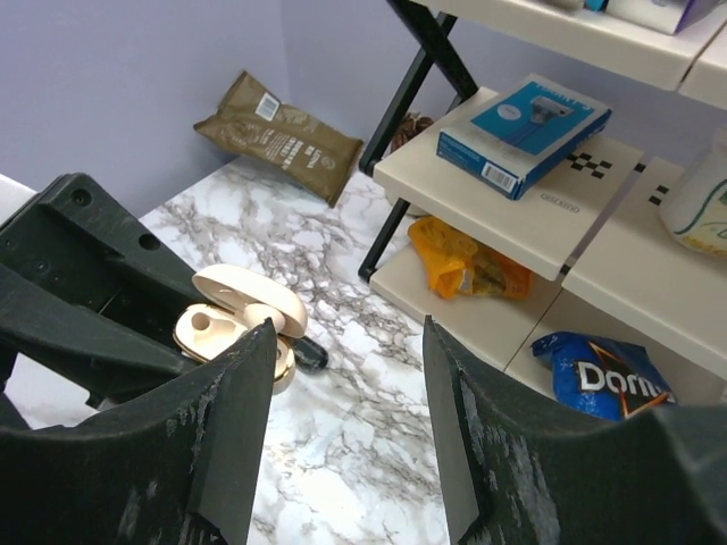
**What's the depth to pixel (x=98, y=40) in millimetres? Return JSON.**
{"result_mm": 623}

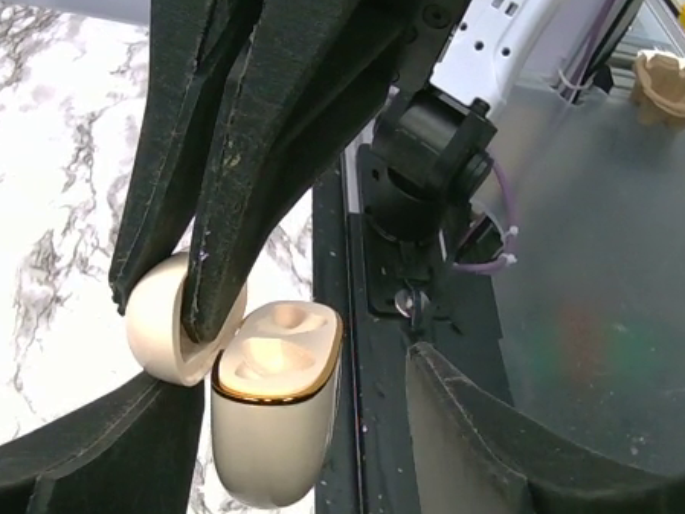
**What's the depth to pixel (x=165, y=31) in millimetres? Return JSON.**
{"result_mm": 99}

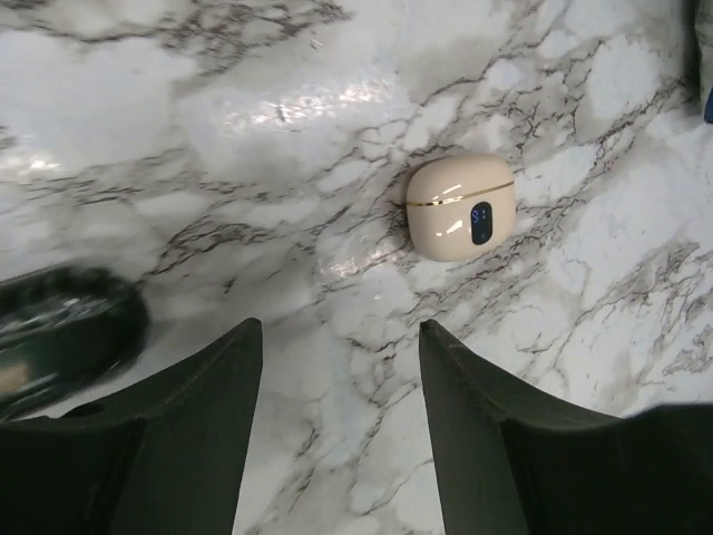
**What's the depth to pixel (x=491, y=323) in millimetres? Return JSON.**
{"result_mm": 238}

